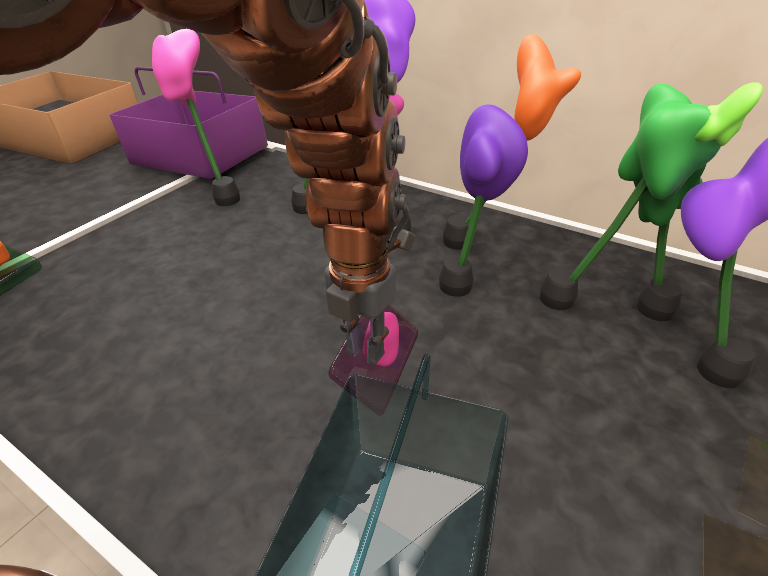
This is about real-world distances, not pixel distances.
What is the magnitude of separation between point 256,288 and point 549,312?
2.039 ft

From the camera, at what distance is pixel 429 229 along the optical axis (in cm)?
119.4

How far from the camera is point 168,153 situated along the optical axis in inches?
55.09

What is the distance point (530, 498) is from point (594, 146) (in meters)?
1.636

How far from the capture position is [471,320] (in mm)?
932

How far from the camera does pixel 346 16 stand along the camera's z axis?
25.8 centimetres

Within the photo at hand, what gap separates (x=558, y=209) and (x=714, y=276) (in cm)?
113.4

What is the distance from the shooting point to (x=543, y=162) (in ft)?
6.659

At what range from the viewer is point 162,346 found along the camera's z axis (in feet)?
2.918

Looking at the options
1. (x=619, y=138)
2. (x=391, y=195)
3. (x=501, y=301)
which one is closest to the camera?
(x=391, y=195)

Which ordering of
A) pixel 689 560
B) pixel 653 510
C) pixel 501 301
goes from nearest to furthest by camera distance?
pixel 689 560 → pixel 653 510 → pixel 501 301

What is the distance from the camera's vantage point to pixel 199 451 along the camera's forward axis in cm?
71.7

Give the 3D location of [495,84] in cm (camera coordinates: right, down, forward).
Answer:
(46.8, -85.4, 195.5)

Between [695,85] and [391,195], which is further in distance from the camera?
[695,85]

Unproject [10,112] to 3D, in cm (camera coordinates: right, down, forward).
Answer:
(-119.3, -56.1, 148.9)

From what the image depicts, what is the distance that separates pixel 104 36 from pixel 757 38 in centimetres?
295.5

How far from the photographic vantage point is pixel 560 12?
1692mm

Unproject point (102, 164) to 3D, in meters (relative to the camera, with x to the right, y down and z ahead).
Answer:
(-0.921, -0.404, 1.525)

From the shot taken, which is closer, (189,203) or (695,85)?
(189,203)

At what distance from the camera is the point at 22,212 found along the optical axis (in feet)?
4.234

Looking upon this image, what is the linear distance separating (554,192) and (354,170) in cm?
188.3

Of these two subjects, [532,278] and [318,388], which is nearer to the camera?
[318,388]

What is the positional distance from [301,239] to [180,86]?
1.548 feet
